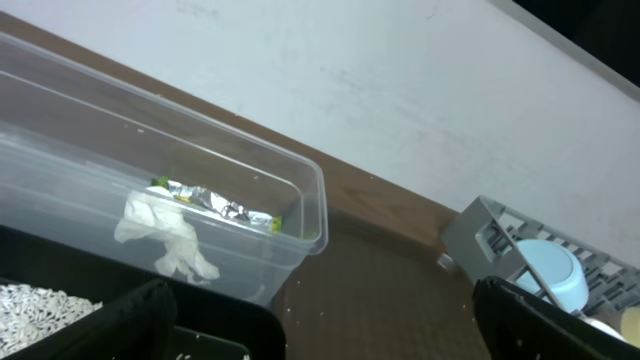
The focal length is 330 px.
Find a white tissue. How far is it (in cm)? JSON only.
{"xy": [152, 220], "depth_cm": 21.5}
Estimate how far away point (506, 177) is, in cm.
68.4
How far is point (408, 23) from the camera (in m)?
0.521
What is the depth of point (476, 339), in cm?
41.0
